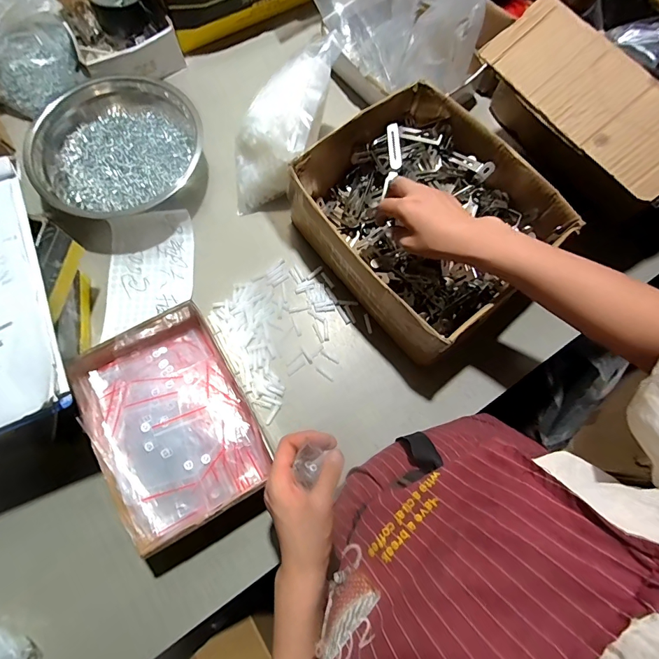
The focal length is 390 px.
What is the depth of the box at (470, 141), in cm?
55.9
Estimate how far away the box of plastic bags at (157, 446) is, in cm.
49.7
